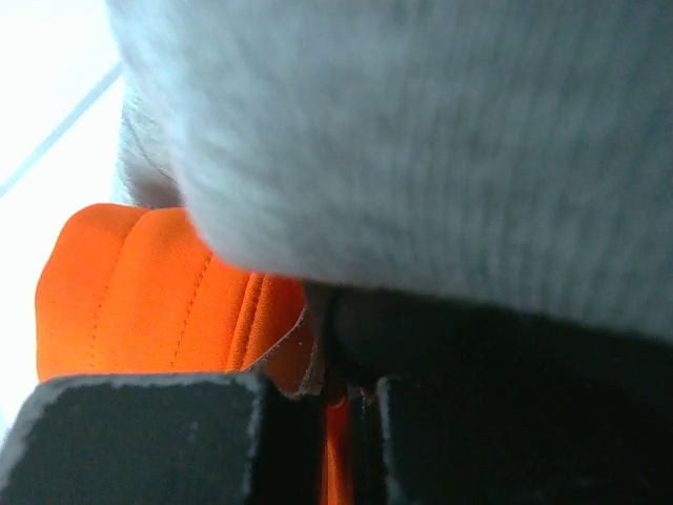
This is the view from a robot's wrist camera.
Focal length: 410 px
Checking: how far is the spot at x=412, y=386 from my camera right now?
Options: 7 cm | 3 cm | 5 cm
3 cm
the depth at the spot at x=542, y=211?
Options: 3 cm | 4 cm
4 cm
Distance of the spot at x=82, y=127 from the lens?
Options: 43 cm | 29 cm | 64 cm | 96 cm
43 cm
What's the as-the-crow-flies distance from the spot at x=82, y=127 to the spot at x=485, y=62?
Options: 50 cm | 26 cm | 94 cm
50 cm
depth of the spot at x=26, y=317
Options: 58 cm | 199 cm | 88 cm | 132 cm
58 cm
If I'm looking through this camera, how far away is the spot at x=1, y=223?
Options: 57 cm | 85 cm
57 cm
